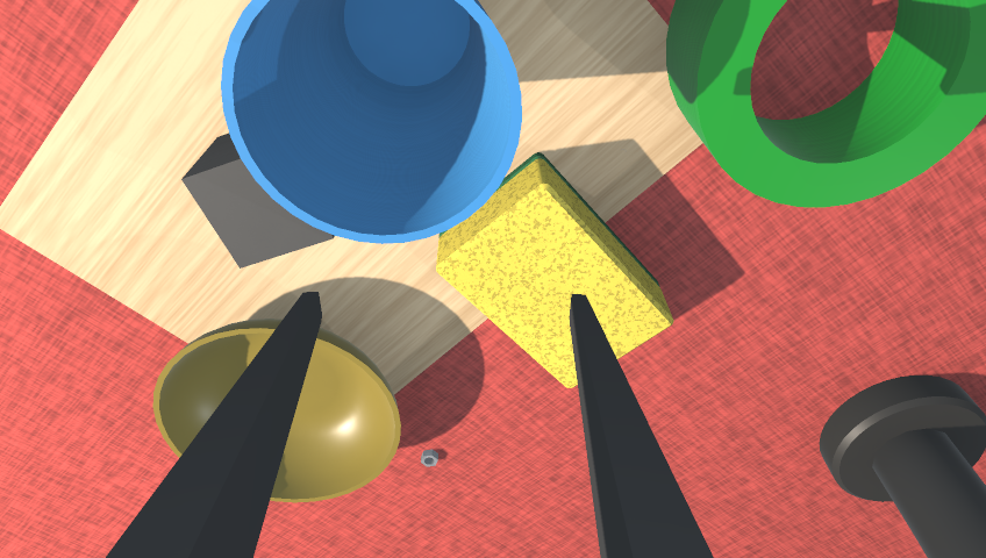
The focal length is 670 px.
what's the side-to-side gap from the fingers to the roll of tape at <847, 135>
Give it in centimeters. 15.8 centimeters right
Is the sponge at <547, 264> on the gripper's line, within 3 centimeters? no
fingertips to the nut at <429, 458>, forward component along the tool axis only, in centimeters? 15.4 centimeters
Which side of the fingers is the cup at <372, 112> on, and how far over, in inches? 1.4 inches left
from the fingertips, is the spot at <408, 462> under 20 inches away yes
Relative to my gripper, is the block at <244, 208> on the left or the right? left
